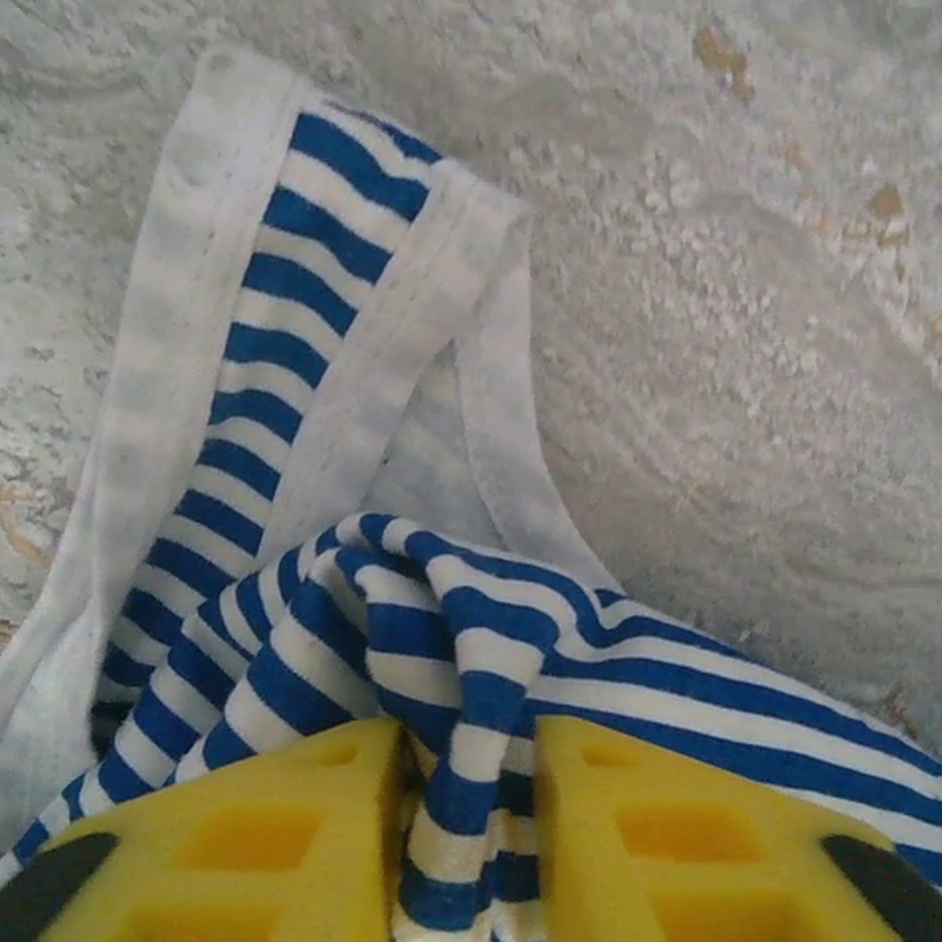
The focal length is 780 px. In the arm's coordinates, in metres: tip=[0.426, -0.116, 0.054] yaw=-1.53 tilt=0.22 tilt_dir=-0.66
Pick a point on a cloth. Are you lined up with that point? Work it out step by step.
Cloth: at (321, 376)
Going straight down, the gripper lands at: (467, 760)
Offset right in the picture ≈ -0.016 m
Offset up in the picture ≈ 0.042 m
Picture right, in the arm's axes = (cos(yaw), sin(yaw)) = (cos(-1.53), sin(-1.53)) = (0.041, -0.999)
Picture up, in the arm's axes = (-sin(yaw), cos(yaw)) = (0.999, 0.041)
Move = offset right * picture right + offset up * picture up = -0.016 * (0.041, -0.999) + 0.042 * (0.999, 0.041) = (0.041, 0.018) m
Goal = tip + move = (0.426, -0.116) + (0.041, 0.018) = (0.467, -0.098) m
Length of the move = sqrt(0.041^2 + 0.018^2) = 0.045 m
Lined up (within 0.02 m)? 0.045 >= 0.02, so no
